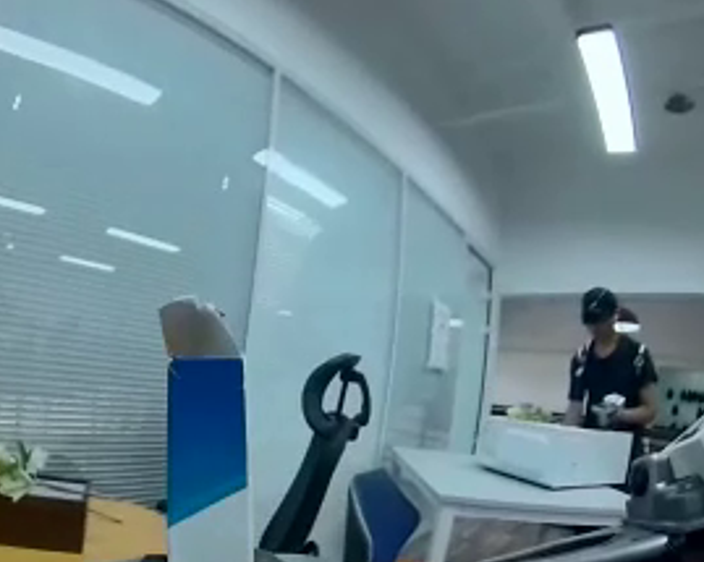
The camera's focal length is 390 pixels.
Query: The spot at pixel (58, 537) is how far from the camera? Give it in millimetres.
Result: 415
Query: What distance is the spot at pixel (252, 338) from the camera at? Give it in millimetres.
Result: 1440
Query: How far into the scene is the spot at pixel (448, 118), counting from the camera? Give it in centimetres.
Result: 327.2
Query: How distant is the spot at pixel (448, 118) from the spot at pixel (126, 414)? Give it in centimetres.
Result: 316.9
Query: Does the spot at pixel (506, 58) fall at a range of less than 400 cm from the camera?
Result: yes
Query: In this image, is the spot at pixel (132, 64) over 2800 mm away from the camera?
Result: no
